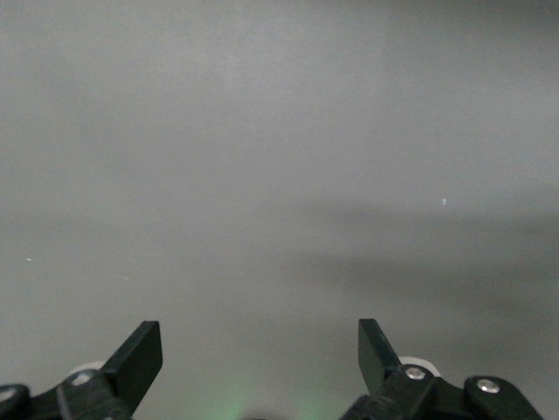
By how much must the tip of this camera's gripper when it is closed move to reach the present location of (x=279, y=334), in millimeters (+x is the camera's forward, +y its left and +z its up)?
(434, -5, -151)

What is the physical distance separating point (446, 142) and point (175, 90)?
0.408m

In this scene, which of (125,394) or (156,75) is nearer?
(125,394)

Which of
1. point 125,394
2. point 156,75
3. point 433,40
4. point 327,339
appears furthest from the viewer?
point 327,339

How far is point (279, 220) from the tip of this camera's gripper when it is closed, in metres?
0.383

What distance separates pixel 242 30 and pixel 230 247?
0.328 meters

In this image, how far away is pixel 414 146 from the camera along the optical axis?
0.493 metres

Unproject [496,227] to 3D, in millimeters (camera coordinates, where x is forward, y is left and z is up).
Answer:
(511, -326, -21)

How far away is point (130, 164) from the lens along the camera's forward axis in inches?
21.47

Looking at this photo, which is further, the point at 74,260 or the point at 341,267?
the point at 74,260

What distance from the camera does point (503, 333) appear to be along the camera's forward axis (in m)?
0.554

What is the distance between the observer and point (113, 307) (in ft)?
2.034

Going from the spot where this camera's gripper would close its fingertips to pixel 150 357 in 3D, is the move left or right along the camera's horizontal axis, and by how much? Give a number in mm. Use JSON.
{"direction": "left", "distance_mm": 45}

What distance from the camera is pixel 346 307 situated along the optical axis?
571mm

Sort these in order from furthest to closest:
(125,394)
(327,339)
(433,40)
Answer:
(327,339) → (433,40) → (125,394)

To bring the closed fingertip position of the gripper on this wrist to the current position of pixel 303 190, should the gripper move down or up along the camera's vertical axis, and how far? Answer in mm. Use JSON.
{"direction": "up", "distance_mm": 99}

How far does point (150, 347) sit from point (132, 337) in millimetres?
10

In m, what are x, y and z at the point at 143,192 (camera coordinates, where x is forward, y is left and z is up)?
(0.555, 0.228, 0.036)

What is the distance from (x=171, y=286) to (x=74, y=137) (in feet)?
0.959

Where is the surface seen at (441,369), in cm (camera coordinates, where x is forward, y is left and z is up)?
(58.2, -27.6, -27.0)

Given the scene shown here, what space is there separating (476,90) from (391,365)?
0.475m

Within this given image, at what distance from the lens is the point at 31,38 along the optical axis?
0.510 metres

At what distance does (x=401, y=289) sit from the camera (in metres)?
0.552

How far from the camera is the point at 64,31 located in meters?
0.502

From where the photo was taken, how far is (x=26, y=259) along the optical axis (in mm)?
613

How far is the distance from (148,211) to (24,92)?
26.7 centimetres

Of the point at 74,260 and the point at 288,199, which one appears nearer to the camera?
the point at 288,199
